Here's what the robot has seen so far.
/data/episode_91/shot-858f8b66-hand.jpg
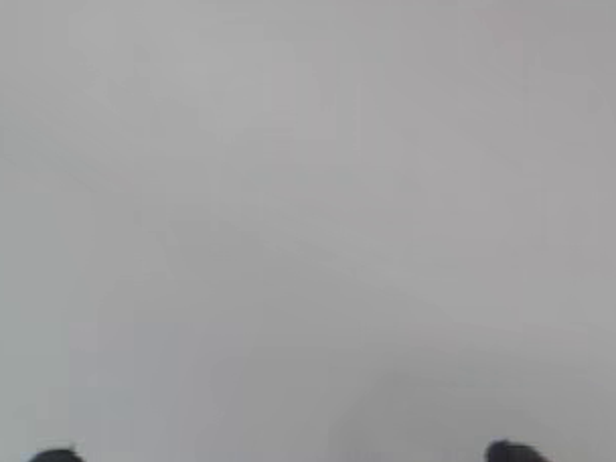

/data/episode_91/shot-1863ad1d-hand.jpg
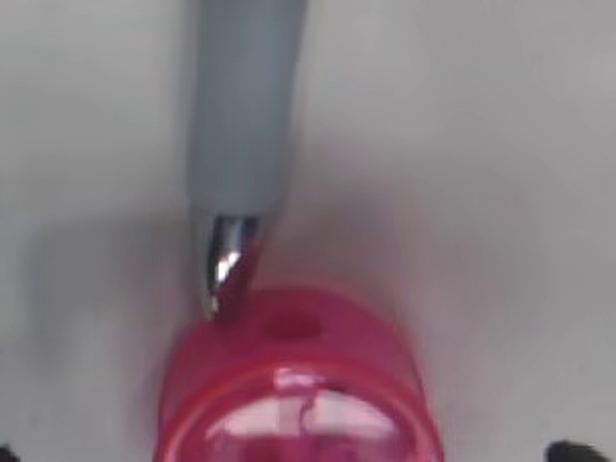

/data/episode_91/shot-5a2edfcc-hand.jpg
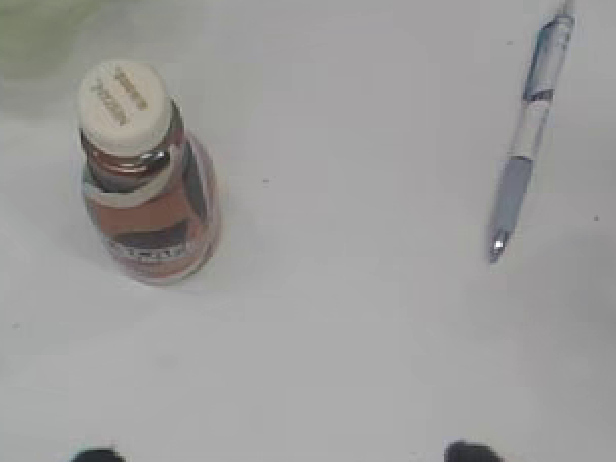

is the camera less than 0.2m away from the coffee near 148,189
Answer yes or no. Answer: no
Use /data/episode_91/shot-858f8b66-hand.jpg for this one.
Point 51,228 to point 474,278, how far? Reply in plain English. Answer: Going straight from point 51,228 to point 474,278 covers 0.149m.
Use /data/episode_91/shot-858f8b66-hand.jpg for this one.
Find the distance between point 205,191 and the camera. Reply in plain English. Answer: Point 205,191 lies at roughly 0.347m from the camera.
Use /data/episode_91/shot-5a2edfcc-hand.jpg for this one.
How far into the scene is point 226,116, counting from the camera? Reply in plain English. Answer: Point 226,116 sits 0.515m from the camera.
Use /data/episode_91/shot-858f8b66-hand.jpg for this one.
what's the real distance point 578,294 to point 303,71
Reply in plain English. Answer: As the crow flies, point 578,294 to point 303,71 is 0.123m.
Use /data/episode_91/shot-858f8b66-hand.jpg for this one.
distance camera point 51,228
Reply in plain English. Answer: From where the picture was taken, point 51,228 is about 0.348m away.
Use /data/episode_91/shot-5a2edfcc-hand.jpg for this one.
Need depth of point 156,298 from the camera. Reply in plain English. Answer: The camera sees point 156,298 at a depth of 0.486m.
